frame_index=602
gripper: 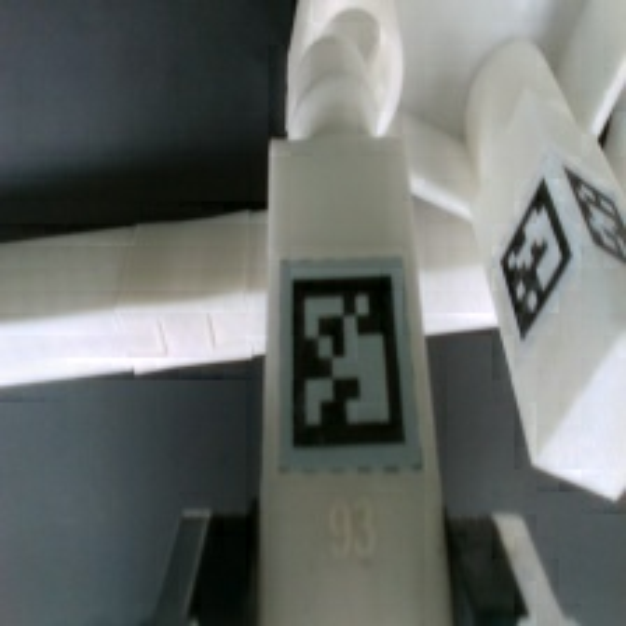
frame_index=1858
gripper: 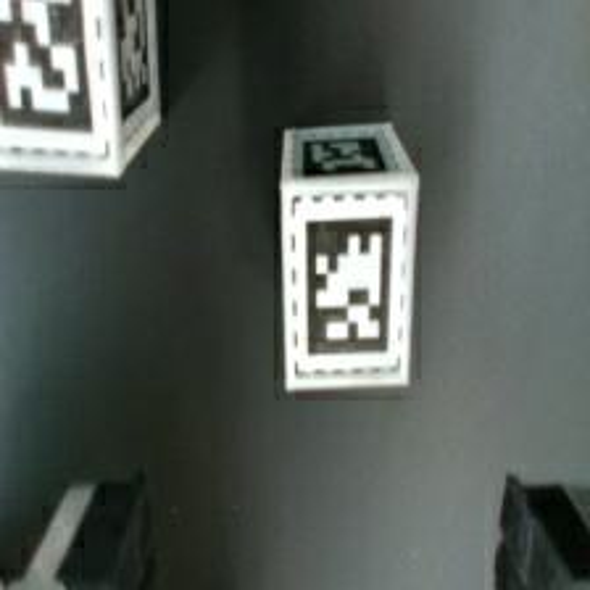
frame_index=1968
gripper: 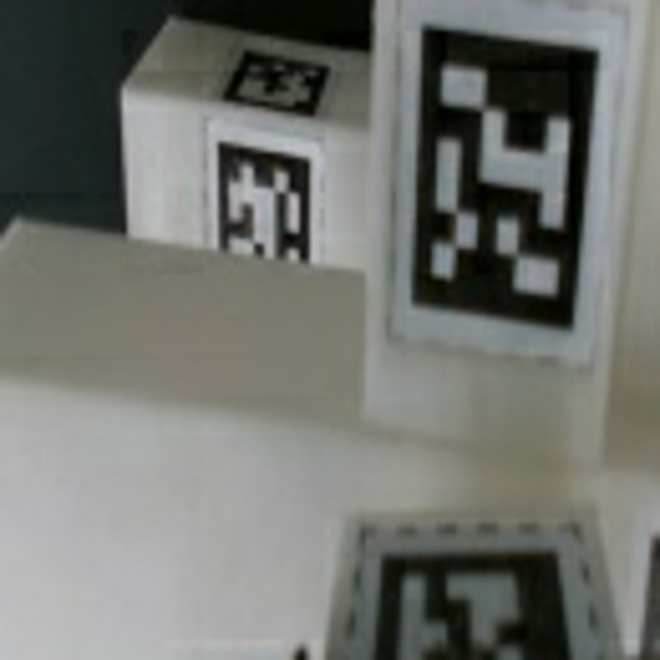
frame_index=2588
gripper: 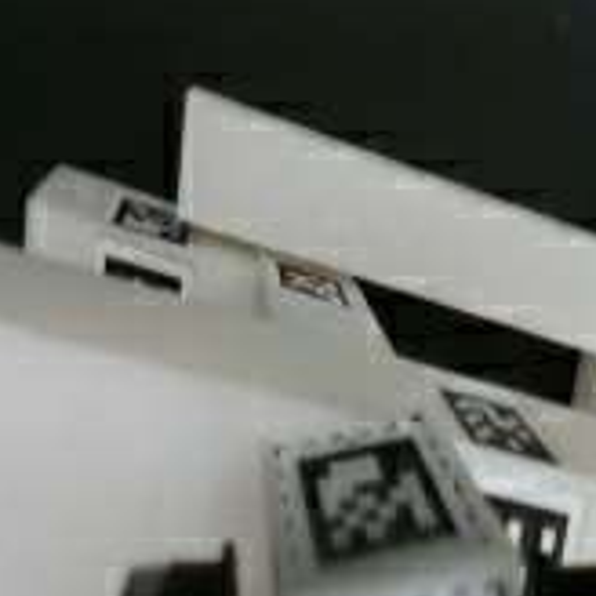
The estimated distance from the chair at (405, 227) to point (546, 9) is 3 inches.
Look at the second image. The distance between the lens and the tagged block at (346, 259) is 4 inches.
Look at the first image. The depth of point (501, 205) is 6 inches.
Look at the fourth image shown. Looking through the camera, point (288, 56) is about 7 inches away.
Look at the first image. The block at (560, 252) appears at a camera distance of 5 inches.
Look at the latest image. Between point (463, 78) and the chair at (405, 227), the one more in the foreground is the chair at (405, 227).
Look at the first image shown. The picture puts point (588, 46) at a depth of 6 inches.
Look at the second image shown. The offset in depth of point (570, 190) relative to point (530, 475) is -1 inch.
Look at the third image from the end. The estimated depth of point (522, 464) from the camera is 6 inches.
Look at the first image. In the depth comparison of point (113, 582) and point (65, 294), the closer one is point (65, 294).
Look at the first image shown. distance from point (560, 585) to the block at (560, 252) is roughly 11 inches
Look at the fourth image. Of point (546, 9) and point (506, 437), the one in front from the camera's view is point (506, 437).
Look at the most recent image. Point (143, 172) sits 7 inches from the camera.
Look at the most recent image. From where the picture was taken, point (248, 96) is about 7 inches away.
